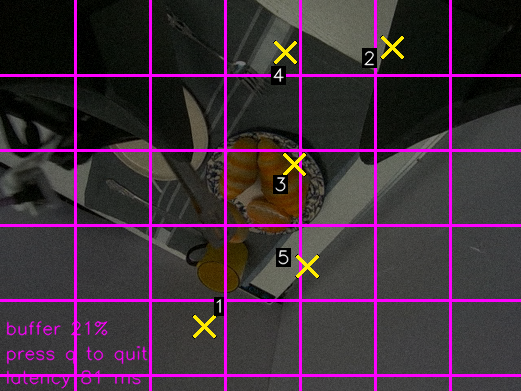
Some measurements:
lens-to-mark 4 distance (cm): 45.7
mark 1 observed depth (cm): 67.5
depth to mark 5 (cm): 68.3
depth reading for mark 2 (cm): 11.3
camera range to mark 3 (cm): 52.9
